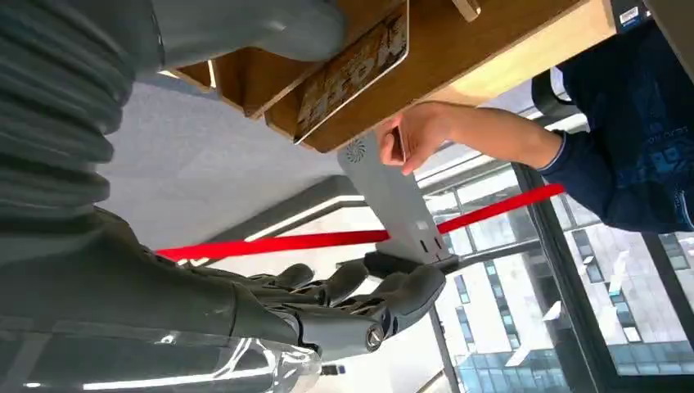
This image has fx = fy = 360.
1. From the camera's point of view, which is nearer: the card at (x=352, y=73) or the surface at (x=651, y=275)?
Going with the card at (x=352, y=73).
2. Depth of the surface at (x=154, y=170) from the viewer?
Estimated at 222 cm.
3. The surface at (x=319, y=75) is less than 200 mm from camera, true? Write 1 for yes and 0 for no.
1
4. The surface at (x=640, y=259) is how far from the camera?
I'd say 282 cm.
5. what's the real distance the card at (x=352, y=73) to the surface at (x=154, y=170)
About 244 cm.
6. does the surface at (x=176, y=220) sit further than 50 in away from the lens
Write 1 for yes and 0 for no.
1
